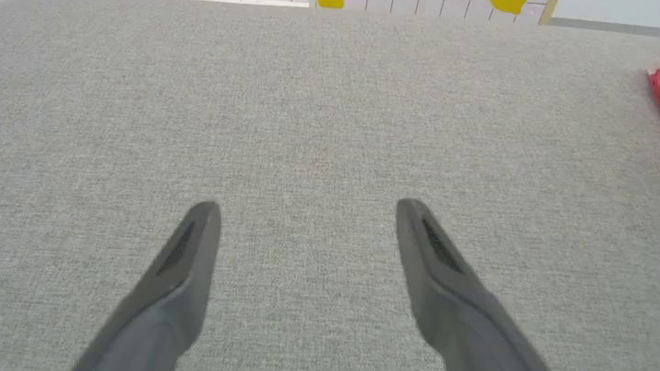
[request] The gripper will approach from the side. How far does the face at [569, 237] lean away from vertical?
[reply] roughly 90°
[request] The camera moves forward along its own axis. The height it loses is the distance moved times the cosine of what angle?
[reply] roughly 41°
